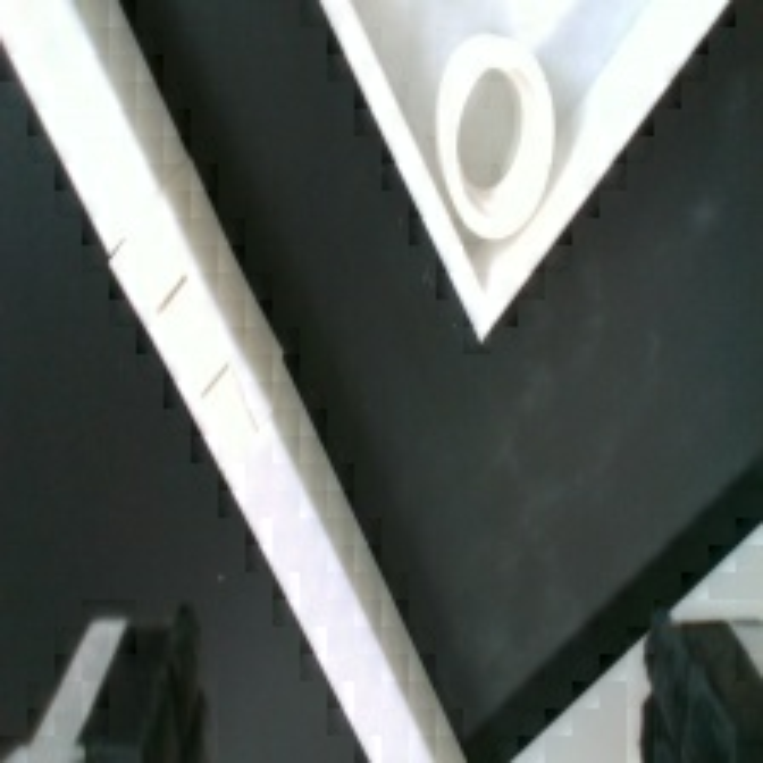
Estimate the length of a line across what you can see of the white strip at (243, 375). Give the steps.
Physical size ≈ 3.4 cm
Edges: (184, 404), (279, 358)
Size in pixels = √((279 − 184)² + (404 − 358)²) = 106 px
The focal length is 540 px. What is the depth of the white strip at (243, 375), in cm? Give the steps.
Distance = focal length × physical size / size in pixels = 540 × 3.4 / 106 = 17.3 cm
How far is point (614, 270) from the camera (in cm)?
20.0
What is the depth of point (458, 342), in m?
0.203
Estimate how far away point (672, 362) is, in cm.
20.9
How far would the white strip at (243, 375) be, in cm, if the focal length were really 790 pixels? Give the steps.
Distance = focal length × physical size / size in pixels = 790 × 3.4 / 106 = 25.3 cm
